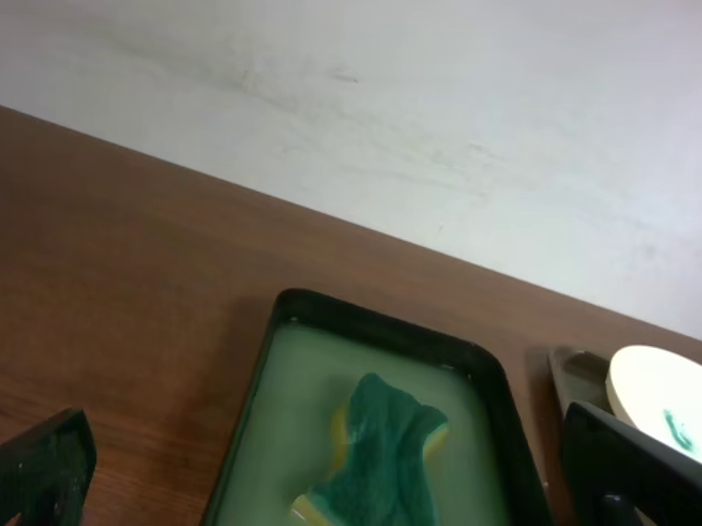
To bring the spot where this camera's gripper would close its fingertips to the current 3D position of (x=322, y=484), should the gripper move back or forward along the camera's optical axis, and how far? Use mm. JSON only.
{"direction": "forward", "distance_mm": 160}

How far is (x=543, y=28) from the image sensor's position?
52.3 cm

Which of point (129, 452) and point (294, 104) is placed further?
point (294, 104)

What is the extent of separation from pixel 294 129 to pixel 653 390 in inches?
19.04

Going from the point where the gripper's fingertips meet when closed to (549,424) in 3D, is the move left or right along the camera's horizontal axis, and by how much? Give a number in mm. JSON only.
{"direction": "right", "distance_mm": 171}

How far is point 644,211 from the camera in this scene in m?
0.61

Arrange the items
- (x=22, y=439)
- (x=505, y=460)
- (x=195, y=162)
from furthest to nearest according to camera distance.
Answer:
(x=195, y=162)
(x=505, y=460)
(x=22, y=439)

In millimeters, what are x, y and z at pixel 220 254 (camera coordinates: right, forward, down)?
(-128, 457, -8)

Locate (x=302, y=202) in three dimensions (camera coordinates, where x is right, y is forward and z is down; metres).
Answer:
(-0.066, 0.629, -0.080)

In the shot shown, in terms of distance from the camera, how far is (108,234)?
16.65 inches

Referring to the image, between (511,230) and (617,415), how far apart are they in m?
0.28

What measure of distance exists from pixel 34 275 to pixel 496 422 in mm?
363

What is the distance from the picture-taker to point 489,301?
56.6cm

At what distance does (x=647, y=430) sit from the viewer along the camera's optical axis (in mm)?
427

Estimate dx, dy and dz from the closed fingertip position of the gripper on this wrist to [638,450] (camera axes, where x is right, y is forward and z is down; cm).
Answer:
(5.0, -1.9, -0.4)

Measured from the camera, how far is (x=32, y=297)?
12.87 inches

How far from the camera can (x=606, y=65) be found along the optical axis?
53.8 cm

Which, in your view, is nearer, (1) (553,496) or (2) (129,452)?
(2) (129,452)

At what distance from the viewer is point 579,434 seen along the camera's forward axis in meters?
0.09

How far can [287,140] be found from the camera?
59.3 cm

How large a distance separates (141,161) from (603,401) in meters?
0.58

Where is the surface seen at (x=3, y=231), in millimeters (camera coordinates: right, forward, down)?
(-287, 376, -26)

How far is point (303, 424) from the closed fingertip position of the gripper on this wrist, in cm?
22.7

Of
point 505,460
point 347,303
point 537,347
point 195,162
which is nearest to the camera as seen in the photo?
point 505,460

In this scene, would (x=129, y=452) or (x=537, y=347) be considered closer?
(x=129, y=452)

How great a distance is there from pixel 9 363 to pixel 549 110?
0.57 meters

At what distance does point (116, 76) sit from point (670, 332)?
2.668 feet
